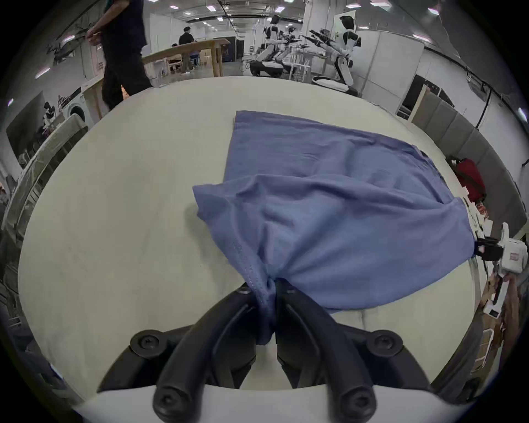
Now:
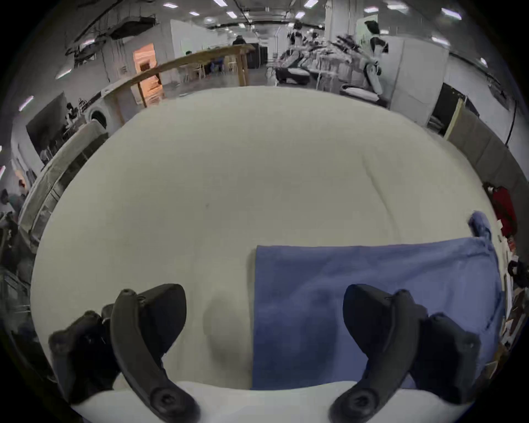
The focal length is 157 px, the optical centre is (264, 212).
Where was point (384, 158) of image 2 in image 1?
[315, 116]
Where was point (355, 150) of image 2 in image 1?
[291, 111]
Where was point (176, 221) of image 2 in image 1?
[170, 146]
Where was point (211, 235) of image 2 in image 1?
[192, 148]
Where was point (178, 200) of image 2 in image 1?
[171, 138]
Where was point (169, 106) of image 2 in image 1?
[154, 94]
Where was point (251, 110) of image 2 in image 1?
[221, 93]
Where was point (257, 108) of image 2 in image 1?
[226, 92]
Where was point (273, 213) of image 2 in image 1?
[229, 136]
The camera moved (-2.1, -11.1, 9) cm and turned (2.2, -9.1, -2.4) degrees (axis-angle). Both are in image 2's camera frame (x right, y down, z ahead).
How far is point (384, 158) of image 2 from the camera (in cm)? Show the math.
Same point in image 1: (315, 116)
Lens distortion: too large to triangulate
Depth by eye ≈ 18.9 cm
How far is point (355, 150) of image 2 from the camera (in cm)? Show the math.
Same point in image 1: (291, 111)
Lens distortion: too large to triangulate
Depth by eye ≈ 19.7 cm
